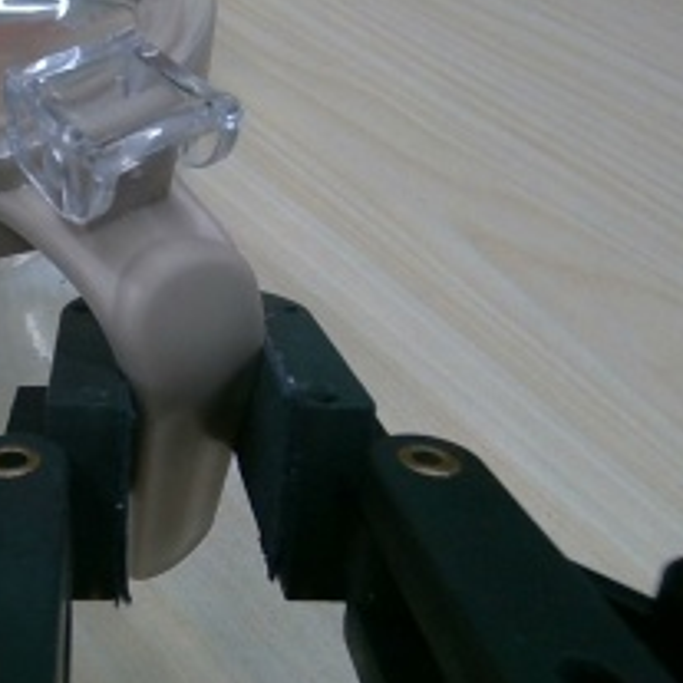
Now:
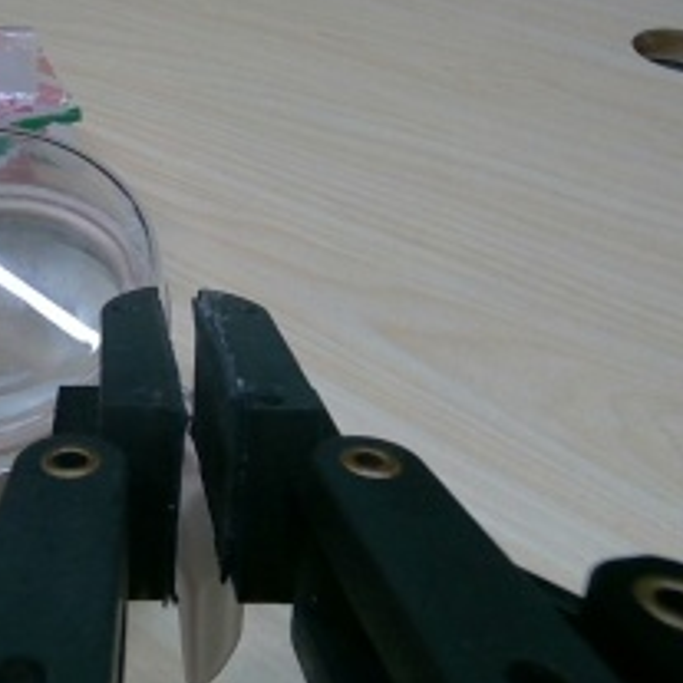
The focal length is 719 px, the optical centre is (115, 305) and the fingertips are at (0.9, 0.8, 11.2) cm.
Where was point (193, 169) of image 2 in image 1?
[285, 9]
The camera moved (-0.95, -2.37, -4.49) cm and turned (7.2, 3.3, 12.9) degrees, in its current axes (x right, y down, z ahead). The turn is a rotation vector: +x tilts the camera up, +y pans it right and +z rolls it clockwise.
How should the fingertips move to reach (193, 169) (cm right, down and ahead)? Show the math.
Same point in image 1: (285, 9)
Lens distortion: small
Corrected for the turn = (285, 9) rotated by (-7.2, -3.3, -12.9) degrees = (179, 88)
Shift in y = 88 - 169 = -81 px
Pixels from centre = 88 - 305 = -217 px
Depth = (focal length * move down - pixels from centre * move ahead) / shift = (719 * (-2.37) - (-217) * (-4.49)) / (-81) = (-1704.03 - 974.33) / (-81) = -2678.36 / (-81) = 33.1 cm
Right of the camera = (x - centre x) * depth / focal length = (193 - 115) * 33.1 / 719 = 3.6 cm
Down from the camera = (y - centre y) * depth / focal length = (169 - 305) * 33.1 / 719 = -6.3 cm
From the fingertips = (right, down, depth) - fingertips = (3.6, -6.3, 33.1) - (0.9, 0.8, 11.2) = (2.7, -7.1, 21.9) cm
Is that point where the fingertips would close? no
